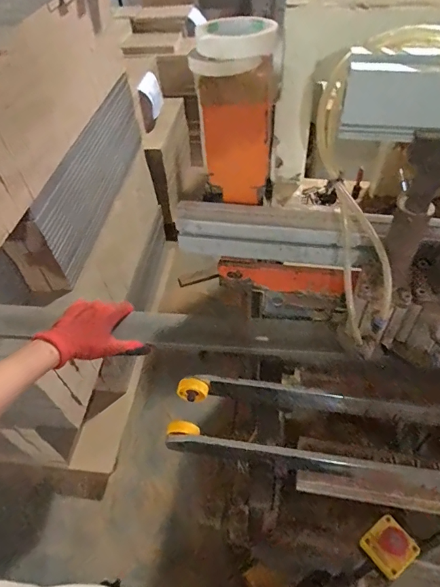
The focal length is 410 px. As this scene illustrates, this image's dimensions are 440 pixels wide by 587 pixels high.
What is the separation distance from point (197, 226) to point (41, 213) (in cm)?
59.4

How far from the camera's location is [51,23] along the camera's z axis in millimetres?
1015

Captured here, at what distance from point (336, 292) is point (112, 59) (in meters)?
1.180

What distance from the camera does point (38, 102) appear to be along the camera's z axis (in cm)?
98.4

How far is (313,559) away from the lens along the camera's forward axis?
113.7 centimetres

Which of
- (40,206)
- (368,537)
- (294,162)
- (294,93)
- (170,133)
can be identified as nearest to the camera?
(294,93)

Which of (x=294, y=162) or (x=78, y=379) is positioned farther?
(x=78, y=379)

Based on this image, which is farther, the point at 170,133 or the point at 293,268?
the point at 170,133

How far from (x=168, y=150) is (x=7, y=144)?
4.259 ft

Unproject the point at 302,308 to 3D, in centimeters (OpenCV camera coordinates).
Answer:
(13.6, 2.4, 67.3)

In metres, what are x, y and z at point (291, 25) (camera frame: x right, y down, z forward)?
(0.078, -0.296, 0.448)

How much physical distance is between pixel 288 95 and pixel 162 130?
170.1 cm

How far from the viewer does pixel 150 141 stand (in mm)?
2044

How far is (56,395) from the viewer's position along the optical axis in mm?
1119

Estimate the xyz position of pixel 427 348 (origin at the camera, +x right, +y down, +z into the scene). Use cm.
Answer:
(27.6, 7.3, 54.2)

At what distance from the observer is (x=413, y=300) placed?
0.500m

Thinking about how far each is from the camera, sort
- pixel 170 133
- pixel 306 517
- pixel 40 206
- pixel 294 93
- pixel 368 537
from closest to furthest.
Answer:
pixel 294 93 → pixel 368 537 → pixel 40 206 → pixel 306 517 → pixel 170 133

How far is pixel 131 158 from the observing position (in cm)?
160.2

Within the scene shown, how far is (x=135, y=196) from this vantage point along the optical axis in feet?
5.330

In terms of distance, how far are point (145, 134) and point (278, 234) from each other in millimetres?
1726

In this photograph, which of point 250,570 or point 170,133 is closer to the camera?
point 250,570

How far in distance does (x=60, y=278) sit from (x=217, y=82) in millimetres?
843

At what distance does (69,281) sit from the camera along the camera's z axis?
3.799 feet
